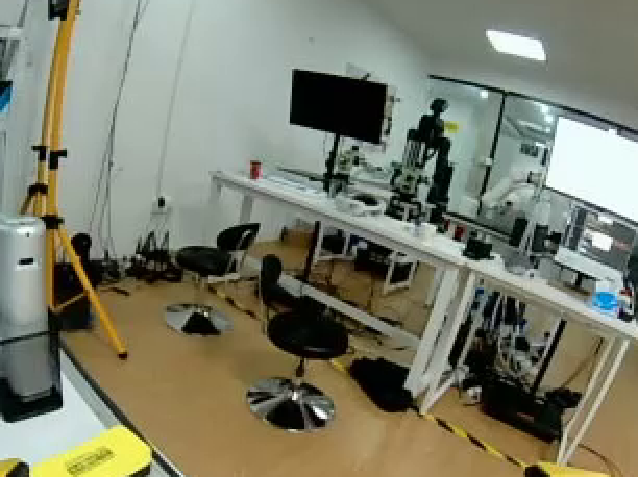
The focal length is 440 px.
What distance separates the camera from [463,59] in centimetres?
534.9

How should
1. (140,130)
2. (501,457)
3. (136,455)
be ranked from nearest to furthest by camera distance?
(136,455) → (501,457) → (140,130)

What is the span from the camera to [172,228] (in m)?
3.108

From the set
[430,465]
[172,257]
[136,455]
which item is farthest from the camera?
[172,257]

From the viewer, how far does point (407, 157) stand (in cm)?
347.2

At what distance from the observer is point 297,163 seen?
4.077 meters

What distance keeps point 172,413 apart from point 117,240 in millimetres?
1601

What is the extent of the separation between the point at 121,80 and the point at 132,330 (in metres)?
1.541

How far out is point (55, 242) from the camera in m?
1.923

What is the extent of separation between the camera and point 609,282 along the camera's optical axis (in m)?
1.589

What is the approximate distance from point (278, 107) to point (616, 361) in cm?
315.2

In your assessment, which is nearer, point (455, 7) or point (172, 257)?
point (172, 257)

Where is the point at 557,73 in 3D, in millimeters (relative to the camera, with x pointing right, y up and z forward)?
(2927, 2050, 4535)

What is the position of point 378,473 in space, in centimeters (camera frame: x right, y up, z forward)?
(23.7, -86.1, 144.9)

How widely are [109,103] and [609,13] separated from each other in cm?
370.2

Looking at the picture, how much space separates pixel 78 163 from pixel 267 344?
156.5cm

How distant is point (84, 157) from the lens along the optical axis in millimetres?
2363

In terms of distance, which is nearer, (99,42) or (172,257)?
(99,42)

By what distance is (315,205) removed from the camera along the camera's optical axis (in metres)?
2.110

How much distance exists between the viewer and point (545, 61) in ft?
14.132

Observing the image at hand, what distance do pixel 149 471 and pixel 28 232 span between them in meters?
0.246

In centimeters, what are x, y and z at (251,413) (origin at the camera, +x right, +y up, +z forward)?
(-26.4, -69.7, 164.0)
